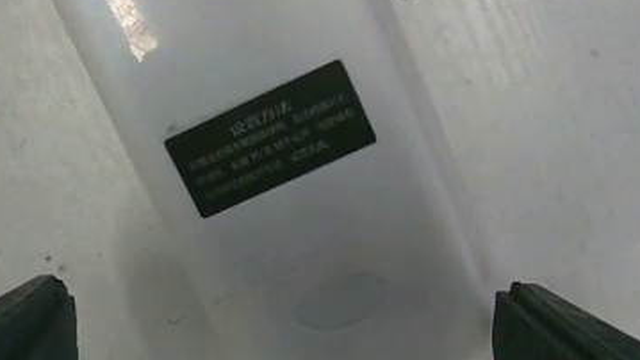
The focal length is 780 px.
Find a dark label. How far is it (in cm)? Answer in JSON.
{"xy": [296, 129], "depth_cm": 14.5}
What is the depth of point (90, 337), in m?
0.178
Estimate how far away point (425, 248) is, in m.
0.152
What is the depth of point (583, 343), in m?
0.111
